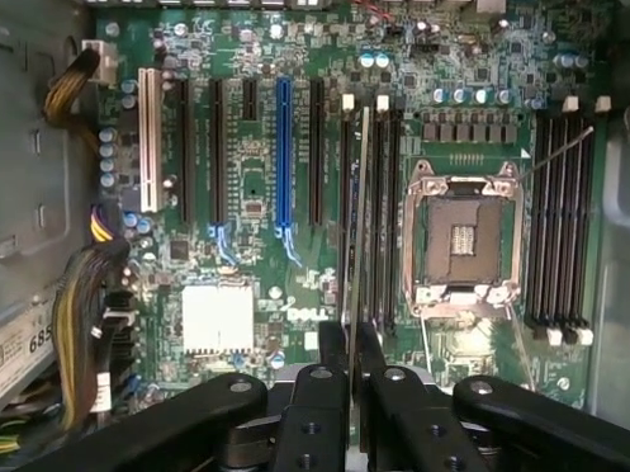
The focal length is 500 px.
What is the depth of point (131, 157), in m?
0.313
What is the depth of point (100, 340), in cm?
29.5
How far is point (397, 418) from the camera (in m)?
0.089
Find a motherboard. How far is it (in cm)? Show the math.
Position in the image: (311, 168)
Opposite edges: (100, 190), (600, 190)
Span in pixels = 600 - 100 = 500 px
Actual span ≈ 32.1 cm
Depth = focal length · actual span / span in pixels = 500 · 32.1 / 500 = 32.1 cm
